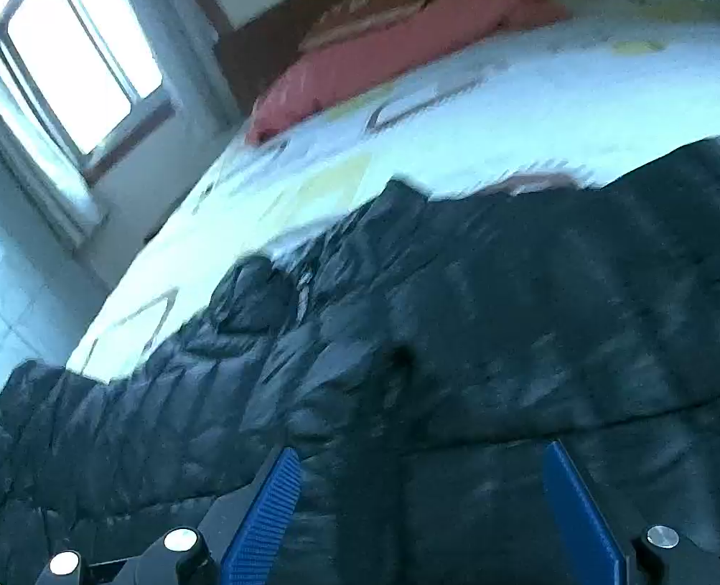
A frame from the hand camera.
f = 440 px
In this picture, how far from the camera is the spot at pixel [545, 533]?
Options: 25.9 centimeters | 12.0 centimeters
12.0 centimeters
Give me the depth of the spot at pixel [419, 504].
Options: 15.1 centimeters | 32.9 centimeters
15.1 centimeters
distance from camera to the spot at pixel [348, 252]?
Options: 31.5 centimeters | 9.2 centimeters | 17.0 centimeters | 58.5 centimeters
31.5 centimeters
